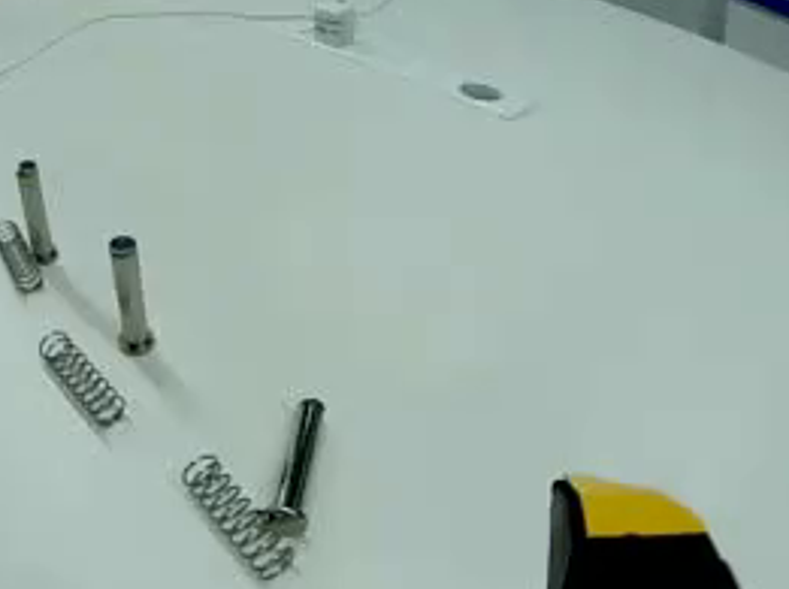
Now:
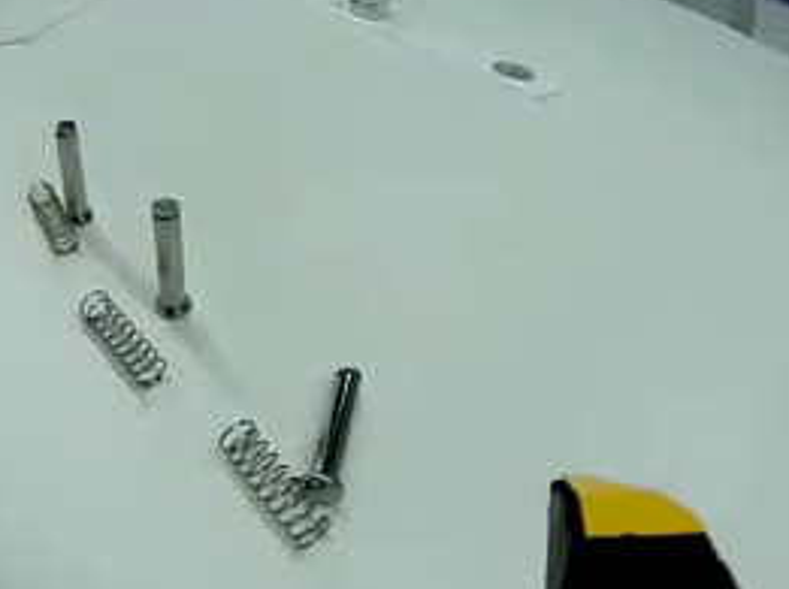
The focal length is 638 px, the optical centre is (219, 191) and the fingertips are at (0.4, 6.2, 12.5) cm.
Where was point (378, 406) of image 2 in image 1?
[341, 434]
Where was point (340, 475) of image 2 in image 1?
[303, 507]
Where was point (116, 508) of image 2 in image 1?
[82, 543]
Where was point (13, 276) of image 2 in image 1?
out of view
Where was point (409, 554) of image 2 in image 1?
[377, 582]
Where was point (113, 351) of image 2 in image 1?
[73, 391]
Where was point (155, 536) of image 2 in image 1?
[121, 569]
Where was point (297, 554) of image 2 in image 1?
[263, 585]
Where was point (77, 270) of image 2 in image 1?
[40, 308]
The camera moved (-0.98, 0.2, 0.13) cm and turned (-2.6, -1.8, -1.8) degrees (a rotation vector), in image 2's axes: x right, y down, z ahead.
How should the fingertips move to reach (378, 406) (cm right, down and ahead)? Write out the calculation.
Match in image 1: (341, 434)
Lens distortion: too large to triangulate
Depth ≈ 24.1 cm
Right of the camera ≈ 6.4 cm
Down from the camera ≈ 8.6 cm
Offset = (right, down, depth) - fingertips = (6.4, 8.6, 24.1) - (0.4, 6.2, 12.5) = (6.0, 2.4, 11.6) cm
Would closing now pinch that exact spot? no
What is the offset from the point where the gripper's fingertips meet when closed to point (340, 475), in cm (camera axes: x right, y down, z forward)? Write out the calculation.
Match in image 1: (303, 507)
Lens distortion: too large to triangulate
Depth ≈ 21.5 cm
Right of the camera ≈ 4.4 cm
Down from the camera ≈ 10.4 cm
Offset = (right, down, depth) - fingertips = (4.4, 10.4, 21.5) - (0.4, 6.2, 12.5) = (4.0, 4.2, 9.0) cm
Would closing now pinch that exact spot? no
